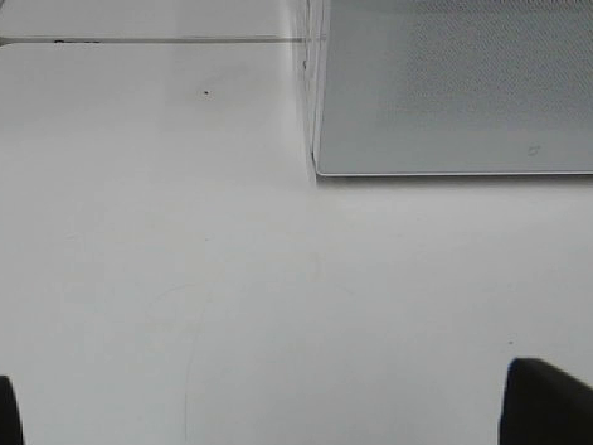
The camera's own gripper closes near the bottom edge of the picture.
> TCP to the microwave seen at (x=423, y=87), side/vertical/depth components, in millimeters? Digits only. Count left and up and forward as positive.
-125, 38, 381
